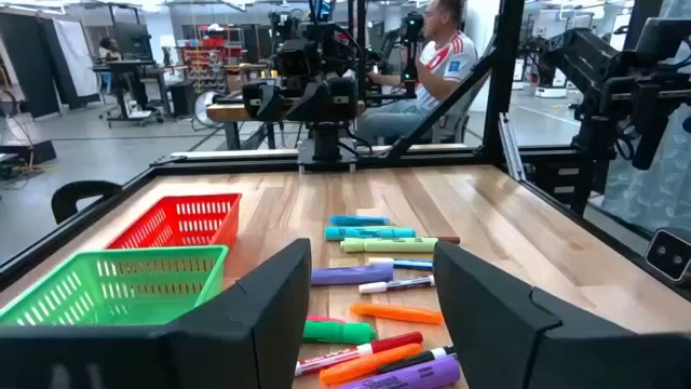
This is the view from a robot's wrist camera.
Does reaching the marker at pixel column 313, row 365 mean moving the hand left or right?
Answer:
Left, that's it.
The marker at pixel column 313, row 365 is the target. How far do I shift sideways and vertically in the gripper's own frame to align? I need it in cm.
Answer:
It's 4cm left and 17cm down.
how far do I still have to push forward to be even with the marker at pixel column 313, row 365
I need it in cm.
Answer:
Something like 12cm.
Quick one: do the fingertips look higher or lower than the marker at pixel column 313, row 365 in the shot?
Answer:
The fingertips are higher in the shot.
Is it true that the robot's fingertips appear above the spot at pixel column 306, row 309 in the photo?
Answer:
Yes.
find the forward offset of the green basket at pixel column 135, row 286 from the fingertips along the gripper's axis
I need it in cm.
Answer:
21cm.
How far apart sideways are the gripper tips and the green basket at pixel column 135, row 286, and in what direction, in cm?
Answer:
23cm left, more or less.
